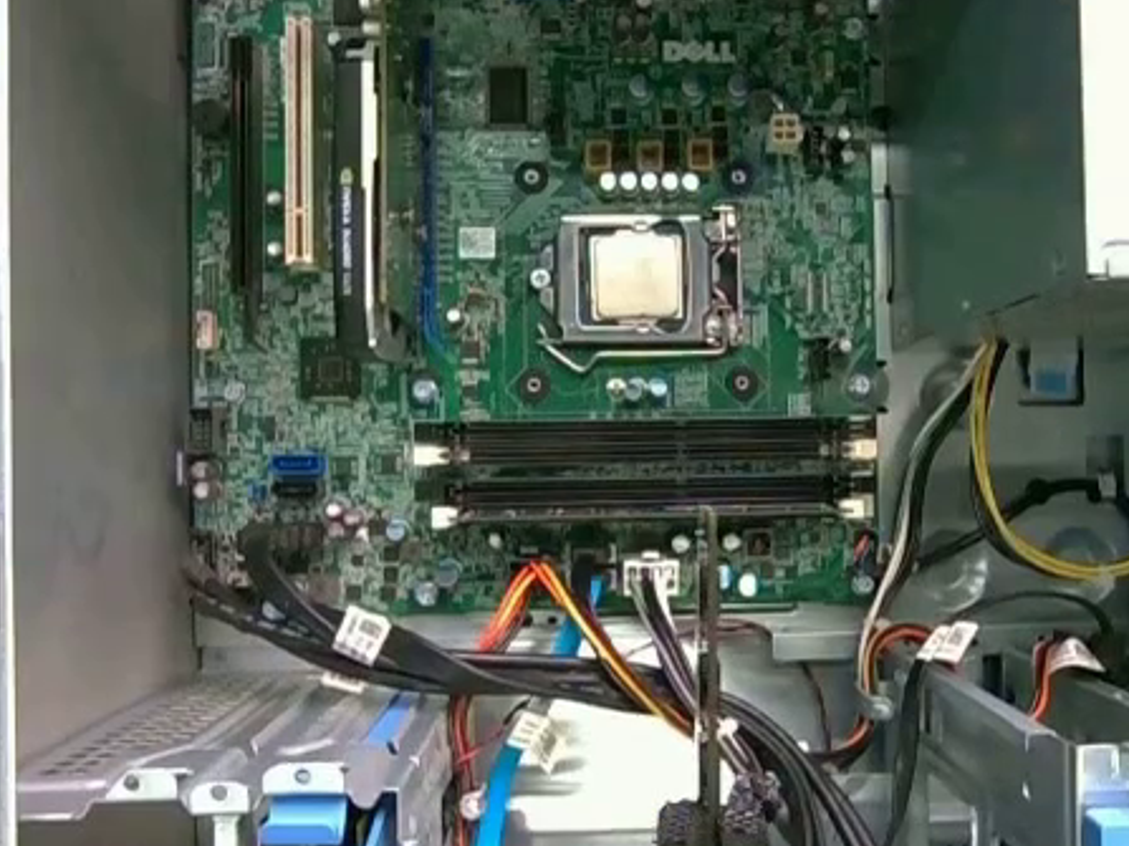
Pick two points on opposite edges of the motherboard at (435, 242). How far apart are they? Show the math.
Physical size ≈ 24.4 cm
Edge pixels: (191, 239), (873, 249)
Apparent size = √((873 - 191)² + (249 - 239)²) = 682 px
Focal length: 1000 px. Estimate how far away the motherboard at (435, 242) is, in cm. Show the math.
Depth = focal length × physical size / apparent size = 1000 × 24.4 / 682 = 35.8 cm
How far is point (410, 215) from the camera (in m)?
0.32
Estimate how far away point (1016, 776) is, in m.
0.25
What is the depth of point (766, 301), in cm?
36.5
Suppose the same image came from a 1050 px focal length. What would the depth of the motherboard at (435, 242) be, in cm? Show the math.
Depth = focal length × physical size / apparent size = 1050 × 24.4 / 682 = 37.6 cm
